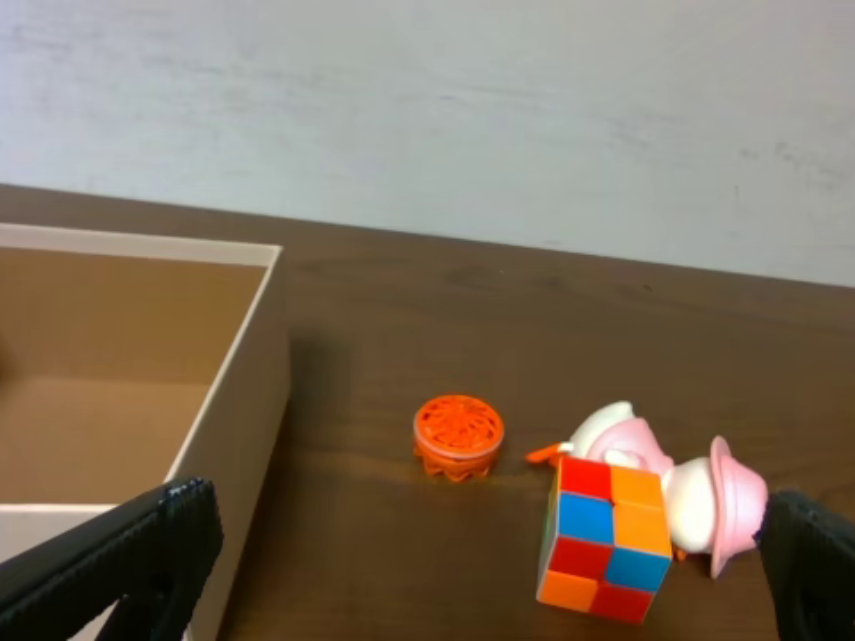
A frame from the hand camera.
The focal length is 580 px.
To put the colour cube seen at 606,545 dead centre, is aiming the camera a bit more to the left the correct fix?
no
Which way, rightward or leftward in the camera's view, must the colour cube seen at 606,545 be slid to knock into the orange disc seen at 460,428?
leftward
If you edit the photo so the white duck toy seen at 713,488 and the orange disc seen at 460,428 trade places, would the white duck toy seen at 713,488 then be on the right or left of the orange disc seen at 460,428?
left
